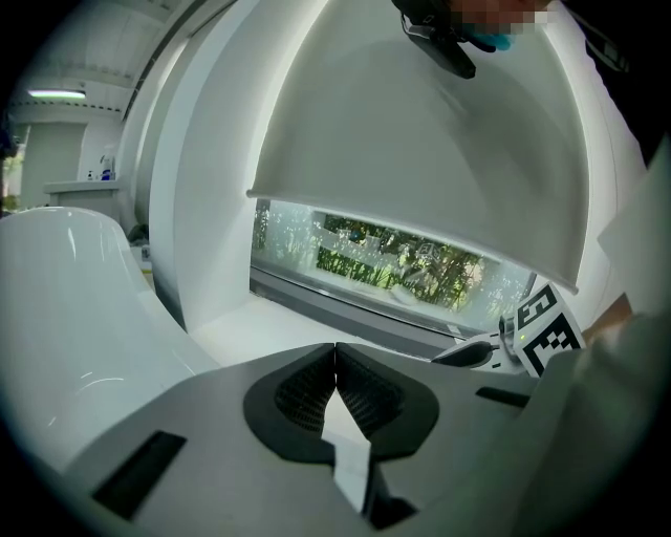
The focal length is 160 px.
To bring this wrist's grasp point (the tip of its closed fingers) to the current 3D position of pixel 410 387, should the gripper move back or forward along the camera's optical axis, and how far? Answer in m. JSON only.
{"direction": "back", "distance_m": 0.059}

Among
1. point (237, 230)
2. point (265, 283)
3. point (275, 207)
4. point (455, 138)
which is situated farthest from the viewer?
point (275, 207)

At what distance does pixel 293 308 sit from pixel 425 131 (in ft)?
1.80

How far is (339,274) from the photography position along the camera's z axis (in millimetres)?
872

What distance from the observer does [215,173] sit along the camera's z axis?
258mm

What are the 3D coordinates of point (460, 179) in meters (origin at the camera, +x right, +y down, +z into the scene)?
(0.206, -0.144, 0.201)

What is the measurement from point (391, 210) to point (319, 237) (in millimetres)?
558

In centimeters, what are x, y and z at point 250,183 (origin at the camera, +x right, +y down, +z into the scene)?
(-21.3, -21.0, 34.2)

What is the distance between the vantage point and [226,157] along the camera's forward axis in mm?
263

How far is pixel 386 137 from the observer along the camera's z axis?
0.741ft

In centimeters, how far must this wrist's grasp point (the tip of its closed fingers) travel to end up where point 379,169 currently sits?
26.9

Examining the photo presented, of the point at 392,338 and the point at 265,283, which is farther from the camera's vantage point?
the point at 265,283

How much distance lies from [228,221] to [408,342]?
1.828 ft

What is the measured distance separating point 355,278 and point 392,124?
0.71 meters

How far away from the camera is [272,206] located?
2.392 feet

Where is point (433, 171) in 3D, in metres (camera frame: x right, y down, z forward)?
(0.162, -0.158, 0.215)

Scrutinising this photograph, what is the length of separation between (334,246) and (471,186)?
0.67m

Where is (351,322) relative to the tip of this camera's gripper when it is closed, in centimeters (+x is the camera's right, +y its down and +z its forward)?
(3.8, 10.4, 32.2)

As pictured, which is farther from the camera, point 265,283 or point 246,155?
point 265,283

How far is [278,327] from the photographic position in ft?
1.33

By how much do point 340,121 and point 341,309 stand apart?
0.47m

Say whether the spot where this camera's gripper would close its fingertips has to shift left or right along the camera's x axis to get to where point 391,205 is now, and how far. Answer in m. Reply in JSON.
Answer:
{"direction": "right", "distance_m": 0.087}

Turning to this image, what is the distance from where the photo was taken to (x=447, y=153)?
0.20 meters

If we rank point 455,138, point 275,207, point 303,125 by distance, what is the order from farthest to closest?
point 275,207, point 303,125, point 455,138

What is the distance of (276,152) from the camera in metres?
0.30

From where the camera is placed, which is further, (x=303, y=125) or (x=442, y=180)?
(x=303, y=125)

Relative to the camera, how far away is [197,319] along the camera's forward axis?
1.027 feet
